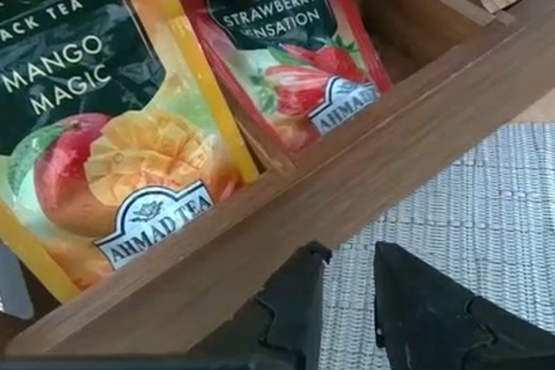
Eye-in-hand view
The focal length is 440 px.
Prompt: From the wrist camera's point of view, how high or low is the red strawberry tea sachet at (299, 65) relative to the gripper's aim?
Response: 4.1 cm up

Prompt: Does the red strawberry tea sachet at (299, 65) appear on the right-hand side relative to the gripper?
Response: no

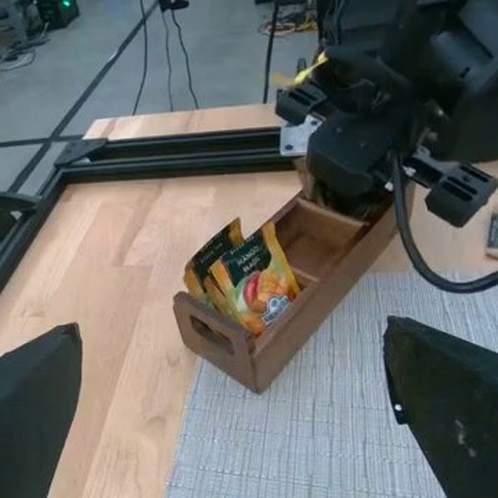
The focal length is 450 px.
Prompt: Does the wooden tray at (306, 313) appear on the right-hand side relative to the gripper?
Response: yes

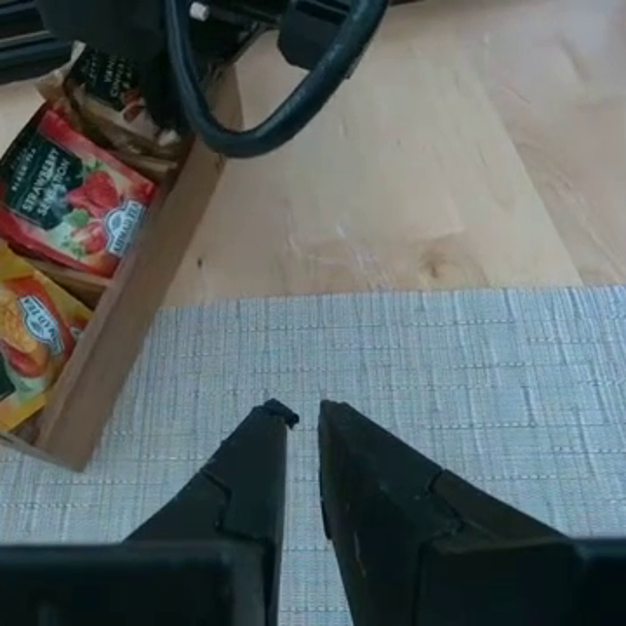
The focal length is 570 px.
Prompt: Does the wooden tray at (117, 331) appear on the right-hand side relative to the gripper?
Response: no

